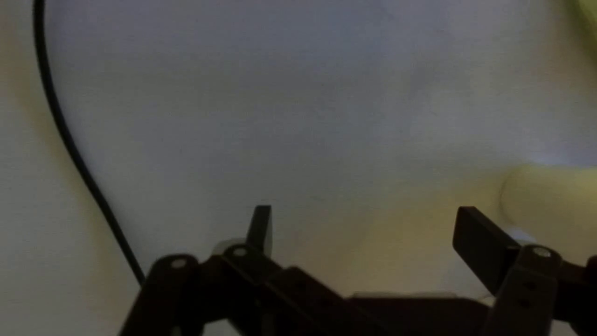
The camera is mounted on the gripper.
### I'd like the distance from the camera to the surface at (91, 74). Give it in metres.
0.242 m.

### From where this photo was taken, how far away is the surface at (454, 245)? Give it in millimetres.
162 mm.

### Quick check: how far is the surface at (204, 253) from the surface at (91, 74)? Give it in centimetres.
15.8 cm.

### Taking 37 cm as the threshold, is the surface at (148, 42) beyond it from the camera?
No.

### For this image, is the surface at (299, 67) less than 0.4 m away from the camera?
Yes.

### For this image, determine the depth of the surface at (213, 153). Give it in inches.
10.5 in.

